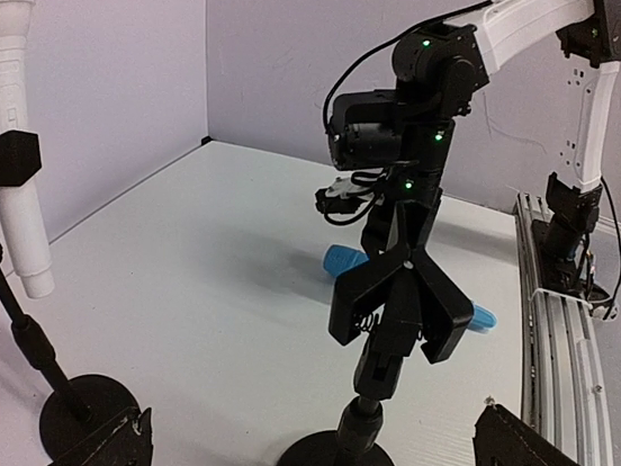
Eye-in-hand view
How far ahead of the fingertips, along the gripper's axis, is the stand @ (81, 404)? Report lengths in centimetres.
Around 12.9 centimetres.

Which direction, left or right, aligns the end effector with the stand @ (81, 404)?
Left.

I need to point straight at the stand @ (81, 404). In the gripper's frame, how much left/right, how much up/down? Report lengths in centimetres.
Left: 21.4 centimetres; down: 17.2 centimetres.

